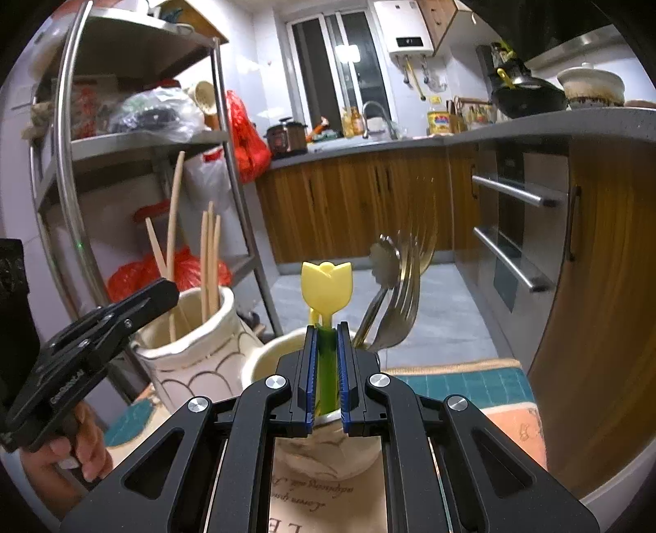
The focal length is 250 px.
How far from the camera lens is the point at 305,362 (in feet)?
0.30

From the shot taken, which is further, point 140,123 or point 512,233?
point 512,233

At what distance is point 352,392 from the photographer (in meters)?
0.08

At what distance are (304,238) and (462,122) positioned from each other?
1.39 metres

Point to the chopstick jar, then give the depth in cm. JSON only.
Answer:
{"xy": [197, 365], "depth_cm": 12.3}

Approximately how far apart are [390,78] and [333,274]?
208.2 centimetres

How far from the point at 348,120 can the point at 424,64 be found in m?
0.81

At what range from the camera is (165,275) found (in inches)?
6.54

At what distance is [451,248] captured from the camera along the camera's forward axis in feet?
4.77

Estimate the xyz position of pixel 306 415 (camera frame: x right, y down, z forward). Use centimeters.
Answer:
(-0.7, 4.5, 6.9)

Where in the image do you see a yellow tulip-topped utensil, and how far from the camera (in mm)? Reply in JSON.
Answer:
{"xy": [327, 285], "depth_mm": 143}

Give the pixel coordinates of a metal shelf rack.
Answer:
(66, 172)

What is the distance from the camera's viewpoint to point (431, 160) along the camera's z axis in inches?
49.62

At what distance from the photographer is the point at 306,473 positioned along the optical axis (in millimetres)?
121

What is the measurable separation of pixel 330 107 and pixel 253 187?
1.01 meters

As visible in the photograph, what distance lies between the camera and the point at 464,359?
810 mm

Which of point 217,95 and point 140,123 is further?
point 217,95

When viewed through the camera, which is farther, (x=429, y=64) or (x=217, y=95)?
(x=429, y=64)

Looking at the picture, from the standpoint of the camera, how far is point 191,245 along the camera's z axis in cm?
98.1

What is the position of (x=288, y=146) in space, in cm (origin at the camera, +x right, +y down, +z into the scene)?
(-25.9, -80.7, 149.6)
